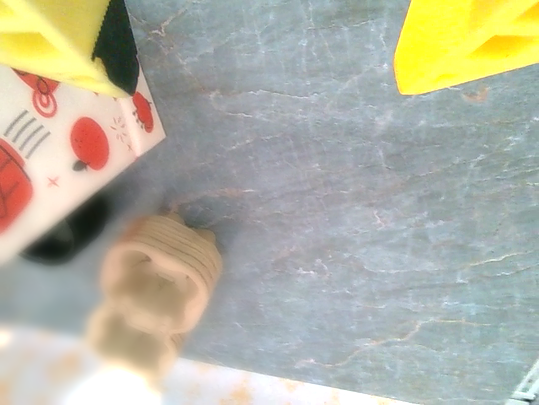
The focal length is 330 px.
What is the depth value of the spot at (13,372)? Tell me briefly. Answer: About 20.3 inches.
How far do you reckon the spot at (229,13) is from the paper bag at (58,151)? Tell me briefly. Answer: About 6.8 inches, straight-line.
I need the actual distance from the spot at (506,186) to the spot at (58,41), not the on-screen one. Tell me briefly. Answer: My estimate is 13.8 inches.
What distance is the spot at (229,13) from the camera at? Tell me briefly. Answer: Close to 10.7 inches.
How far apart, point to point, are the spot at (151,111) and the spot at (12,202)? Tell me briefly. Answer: About 6.5 inches.
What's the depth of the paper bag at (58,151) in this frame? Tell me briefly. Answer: Close to 7.9 inches.
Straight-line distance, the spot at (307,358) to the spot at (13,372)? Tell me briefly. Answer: Looks like 18.1 inches.
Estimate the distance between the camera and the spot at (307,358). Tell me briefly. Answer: About 18.4 inches.
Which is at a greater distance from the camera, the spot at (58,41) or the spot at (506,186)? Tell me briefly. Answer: It would be the spot at (506,186).
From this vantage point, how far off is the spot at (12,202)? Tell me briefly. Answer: Approximately 6.7 inches.
